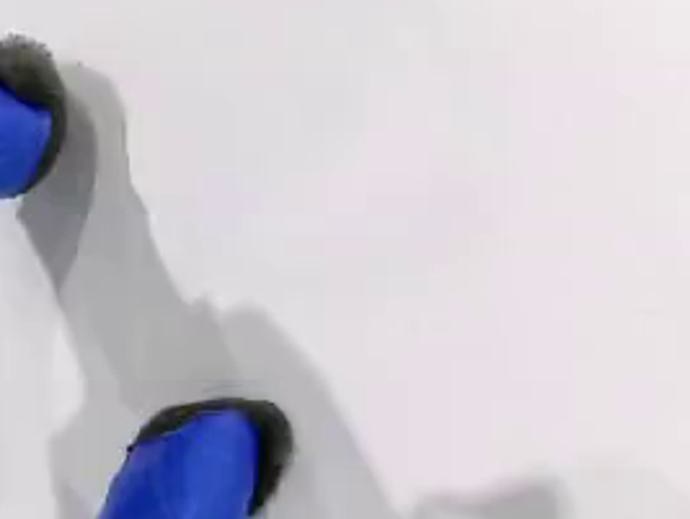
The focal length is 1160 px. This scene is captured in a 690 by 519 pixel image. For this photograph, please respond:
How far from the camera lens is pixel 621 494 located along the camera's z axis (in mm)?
123

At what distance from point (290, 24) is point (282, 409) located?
1.78 inches

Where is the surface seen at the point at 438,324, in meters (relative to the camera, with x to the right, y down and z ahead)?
(0.010, 0.007, 0.129)

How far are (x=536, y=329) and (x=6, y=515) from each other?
8.3 cm

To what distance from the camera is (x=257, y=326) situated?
0.459ft

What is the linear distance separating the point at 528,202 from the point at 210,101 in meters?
0.040

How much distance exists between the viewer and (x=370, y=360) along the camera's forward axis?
0.134 m

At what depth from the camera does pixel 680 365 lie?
0.388ft

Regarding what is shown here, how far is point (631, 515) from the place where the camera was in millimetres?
123

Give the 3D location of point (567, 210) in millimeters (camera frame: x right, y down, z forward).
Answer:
(23, -5, 122)

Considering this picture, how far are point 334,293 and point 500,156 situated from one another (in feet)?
0.083

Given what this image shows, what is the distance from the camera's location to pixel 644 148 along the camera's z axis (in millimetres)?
117

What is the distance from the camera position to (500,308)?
4.96 inches

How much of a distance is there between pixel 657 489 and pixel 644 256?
0.080 ft

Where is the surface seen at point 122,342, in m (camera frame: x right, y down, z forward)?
(-0.029, 0.011, 0.150)

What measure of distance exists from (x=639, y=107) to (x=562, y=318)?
2.3 cm

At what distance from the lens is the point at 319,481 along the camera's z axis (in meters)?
0.140

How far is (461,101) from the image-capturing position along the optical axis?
0.408 feet
